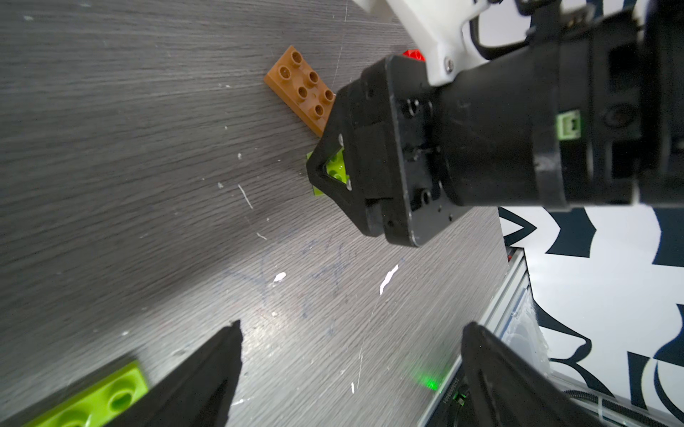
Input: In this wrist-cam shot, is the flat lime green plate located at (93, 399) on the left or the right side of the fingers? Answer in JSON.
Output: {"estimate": "left"}
